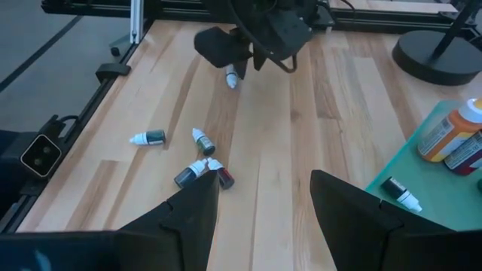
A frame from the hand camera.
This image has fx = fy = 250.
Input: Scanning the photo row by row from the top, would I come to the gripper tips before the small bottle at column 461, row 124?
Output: No
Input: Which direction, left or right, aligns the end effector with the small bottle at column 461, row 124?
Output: Right
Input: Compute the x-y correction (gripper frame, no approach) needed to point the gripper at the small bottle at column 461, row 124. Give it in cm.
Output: 25.0 cm to the right; 3.1 cm down
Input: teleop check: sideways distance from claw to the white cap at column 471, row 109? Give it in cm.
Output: 25.2 cm to the right
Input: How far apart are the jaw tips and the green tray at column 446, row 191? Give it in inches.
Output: 13.1 in
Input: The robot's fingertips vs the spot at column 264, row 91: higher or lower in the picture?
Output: Lower
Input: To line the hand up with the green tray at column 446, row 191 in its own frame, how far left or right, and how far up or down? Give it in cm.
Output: 25.6 cm to the right; 12.2 cm down
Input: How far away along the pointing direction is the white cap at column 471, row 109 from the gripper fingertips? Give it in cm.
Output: 17.6 cm
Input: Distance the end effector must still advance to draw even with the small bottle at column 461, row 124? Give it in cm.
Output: 18.0 cm
